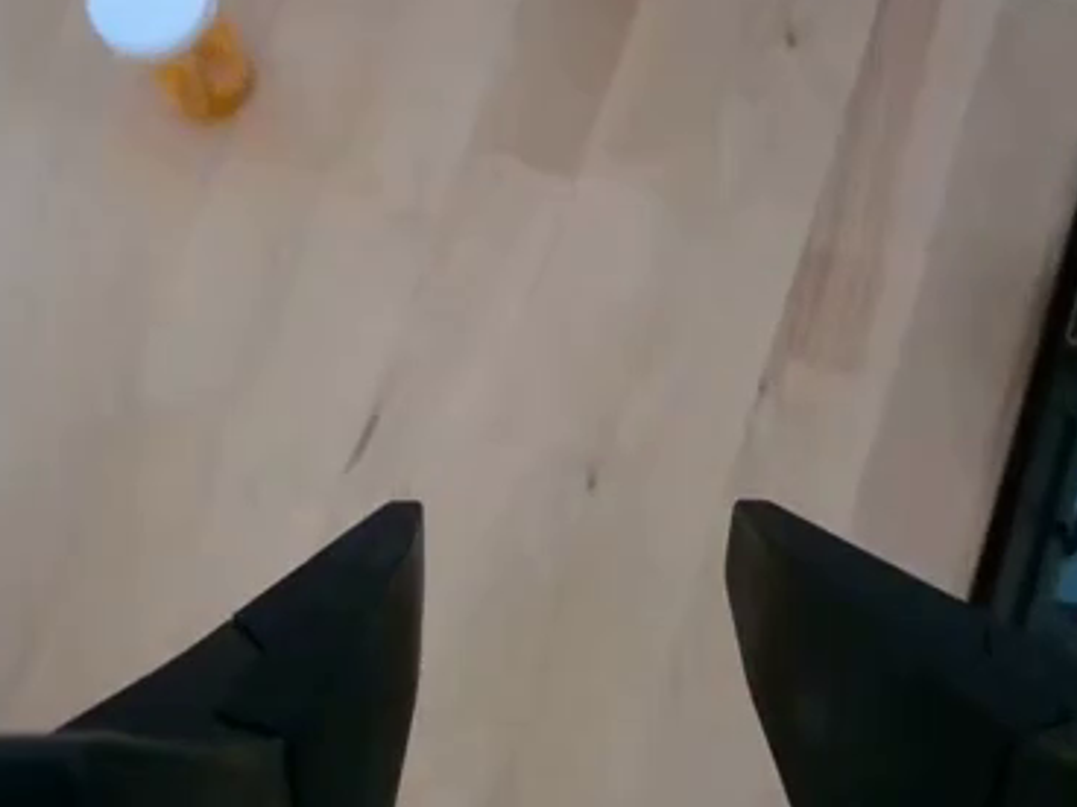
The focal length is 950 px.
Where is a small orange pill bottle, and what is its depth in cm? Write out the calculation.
Location: (156, 16)
Opposite edges: (120, 55), (217, 6)
Size in pixels = √((217 − 120)² + (55 − 6)²) = 109 px
Physical size ≈ 3.8 cm
Depth = focal length × physical size ÷ size in pixels = 950 × 3.8 ÷ 109 = 33.1 cm
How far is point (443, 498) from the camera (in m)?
0.366
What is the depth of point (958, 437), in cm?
36.1
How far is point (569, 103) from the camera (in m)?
0.389
